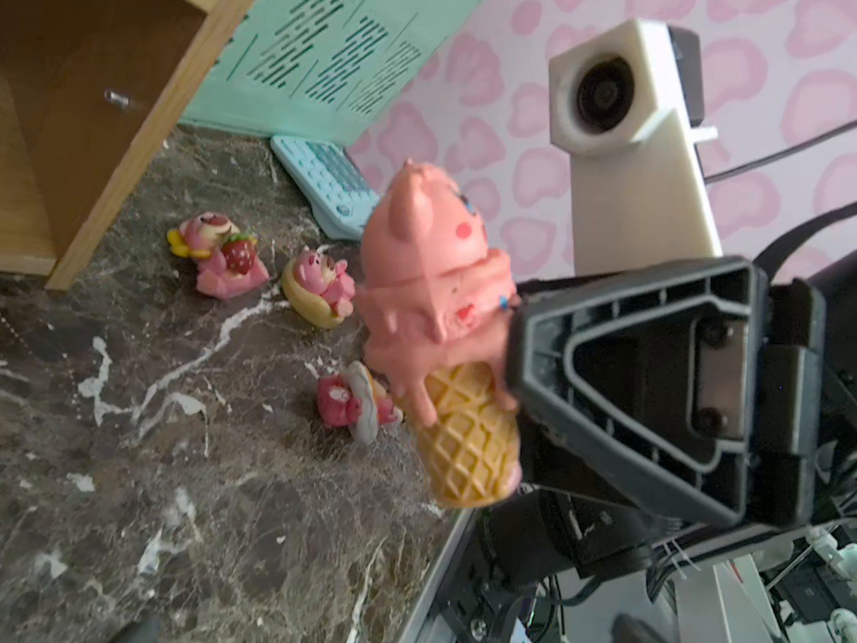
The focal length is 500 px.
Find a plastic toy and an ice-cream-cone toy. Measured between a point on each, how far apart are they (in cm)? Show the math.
Plastic toy: at (315, 279), depth ≈ 39.4 cm
Ice-cream-cone toy: at (435, 298), depth ≈ 10.0 cm
Gap in the image plane ≈ 8.1 cm
Depth gap = 39.4 − 10.0 = 29.4 cm
Distance = √(gap in the image plane² + depth gap²) = √(8.1² + 29.4²) = 30.5 cm
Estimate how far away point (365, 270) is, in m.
0.109
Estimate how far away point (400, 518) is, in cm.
37.9
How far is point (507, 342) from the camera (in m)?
0.106
